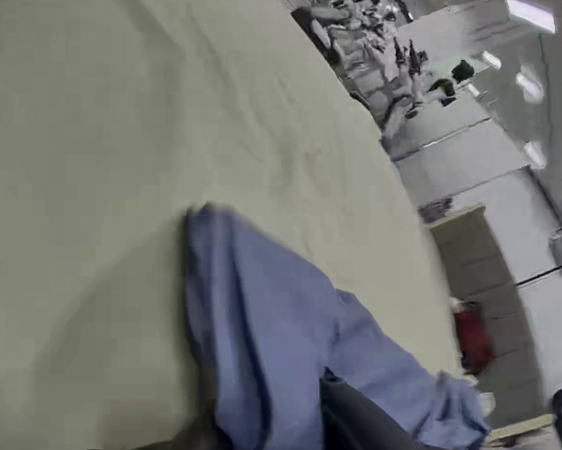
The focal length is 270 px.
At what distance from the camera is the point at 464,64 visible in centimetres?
194.4

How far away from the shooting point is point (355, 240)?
11.96 inches

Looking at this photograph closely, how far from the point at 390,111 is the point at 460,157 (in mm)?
1156

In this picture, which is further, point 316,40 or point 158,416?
point 316,40

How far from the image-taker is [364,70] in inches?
137.62

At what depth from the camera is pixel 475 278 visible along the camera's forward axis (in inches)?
42.54

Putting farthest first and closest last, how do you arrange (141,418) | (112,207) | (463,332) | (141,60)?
(463,332)
(141,60)
(112,207)
(141,418)

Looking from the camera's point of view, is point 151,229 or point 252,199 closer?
point 151,229

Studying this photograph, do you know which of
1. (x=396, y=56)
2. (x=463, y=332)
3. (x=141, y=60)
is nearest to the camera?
(x=141, y=60)

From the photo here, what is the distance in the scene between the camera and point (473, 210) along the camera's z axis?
4.268 feet

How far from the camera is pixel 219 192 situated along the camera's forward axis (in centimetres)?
15.4

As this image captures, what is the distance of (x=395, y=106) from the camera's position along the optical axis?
7.886 ft

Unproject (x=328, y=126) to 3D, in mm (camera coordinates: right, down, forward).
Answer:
(76, -163, 425)

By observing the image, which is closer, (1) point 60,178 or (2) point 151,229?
(1) point 60,178

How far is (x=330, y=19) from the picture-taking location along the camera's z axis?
9.706 feet

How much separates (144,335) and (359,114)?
992mm

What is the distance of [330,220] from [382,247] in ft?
0.548

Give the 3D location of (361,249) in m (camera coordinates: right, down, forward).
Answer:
(0.094, 0.028, 0.306)

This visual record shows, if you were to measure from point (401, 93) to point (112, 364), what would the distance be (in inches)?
114.90

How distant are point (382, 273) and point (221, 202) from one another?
0.860 feet

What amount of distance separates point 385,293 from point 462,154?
3.377 metres

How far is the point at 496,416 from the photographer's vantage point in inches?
25.90

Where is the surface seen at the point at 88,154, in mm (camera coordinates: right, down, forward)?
(-83, -32, 96)
